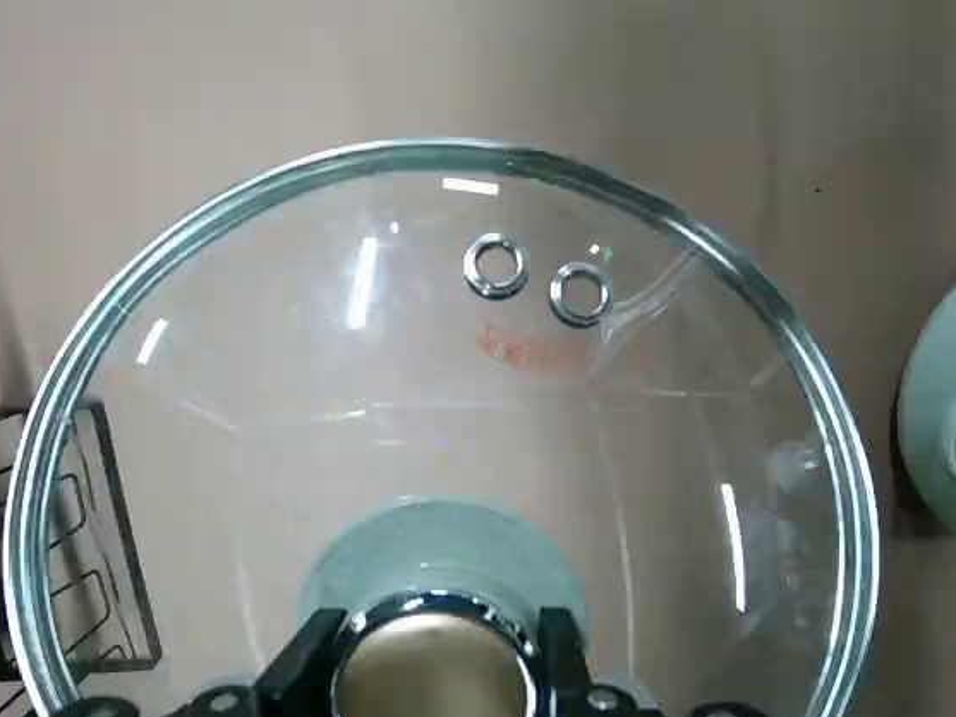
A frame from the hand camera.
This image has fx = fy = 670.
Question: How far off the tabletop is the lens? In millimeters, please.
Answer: 484 millimeters.

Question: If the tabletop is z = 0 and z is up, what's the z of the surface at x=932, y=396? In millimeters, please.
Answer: 69 millimeters.

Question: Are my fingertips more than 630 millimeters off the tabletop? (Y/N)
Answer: N.

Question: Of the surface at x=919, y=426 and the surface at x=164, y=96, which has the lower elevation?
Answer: The surface at x=164, y=96.

